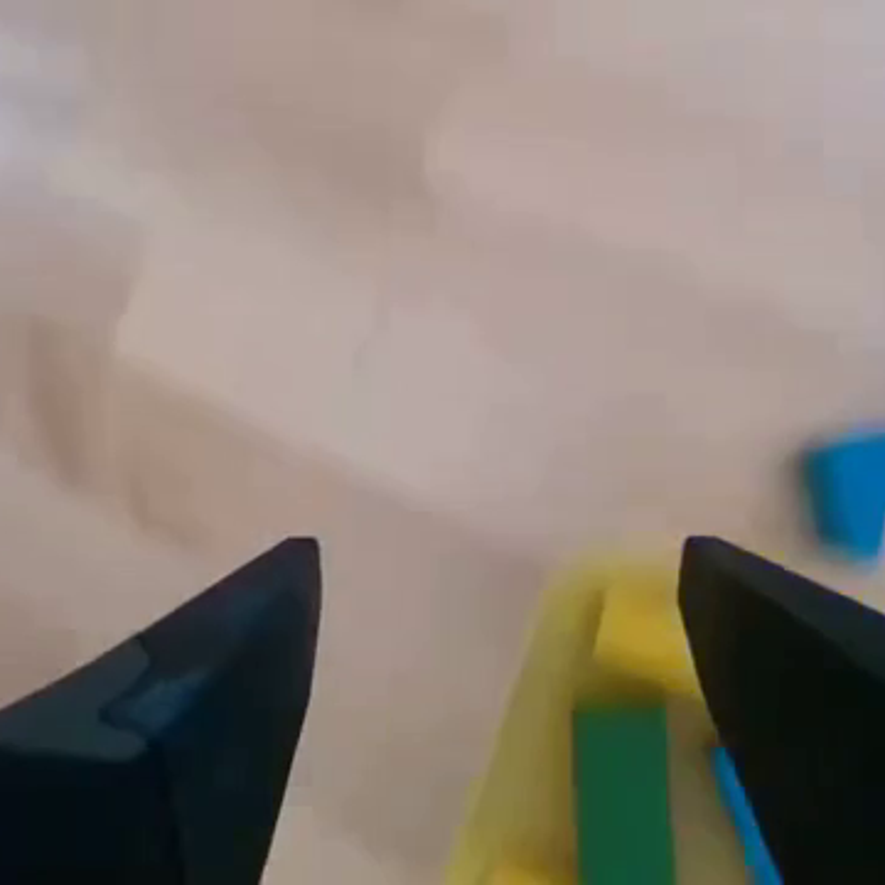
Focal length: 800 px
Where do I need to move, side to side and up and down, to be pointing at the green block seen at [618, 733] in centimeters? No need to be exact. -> To aim the arm at the green block seen at [618, 733], jog it 4cm right and 9cm down.
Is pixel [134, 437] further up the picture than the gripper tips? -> Yes.
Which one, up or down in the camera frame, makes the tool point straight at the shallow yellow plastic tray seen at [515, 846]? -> For the jaws to point directly at the shallow yellow plastic tray seen at [515, 846], the camera frame direction is down.
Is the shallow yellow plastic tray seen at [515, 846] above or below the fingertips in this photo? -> In the photo, the shallow yellow plastic tray seen at [515, 846] is below the fingertips.
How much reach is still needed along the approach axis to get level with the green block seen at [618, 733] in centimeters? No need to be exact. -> Moving straight along its axis, the tool tip reaches the level of the green block seen at [618, 733] after 7cm.
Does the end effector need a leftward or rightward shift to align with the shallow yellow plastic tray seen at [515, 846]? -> Aligning the TCP with the shallow yellow plastic tray seen at [515, 846] requires a shift to the right.
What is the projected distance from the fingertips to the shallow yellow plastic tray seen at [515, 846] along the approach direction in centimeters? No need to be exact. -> The shallow yellow plastic tray seen at [515, 846] lies ahead of the gripper tips, along the gripper axis, by 8cm.
